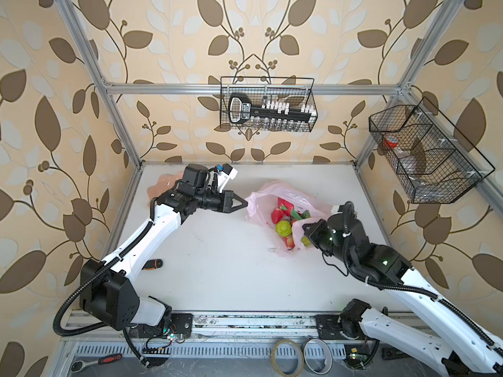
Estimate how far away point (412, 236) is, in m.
0.887
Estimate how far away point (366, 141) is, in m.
1.154
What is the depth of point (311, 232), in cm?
62.2
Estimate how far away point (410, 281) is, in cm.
46.0
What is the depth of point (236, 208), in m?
0.701
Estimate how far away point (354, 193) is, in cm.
110.0
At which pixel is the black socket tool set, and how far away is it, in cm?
(294, 118), 86.6 cm
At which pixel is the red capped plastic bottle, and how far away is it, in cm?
(388, 139), 88.7 cm
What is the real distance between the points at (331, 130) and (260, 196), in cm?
59.9
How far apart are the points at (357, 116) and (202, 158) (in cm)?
76.9
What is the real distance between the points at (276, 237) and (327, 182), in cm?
44.8
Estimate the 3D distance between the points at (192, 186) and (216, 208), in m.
0.107
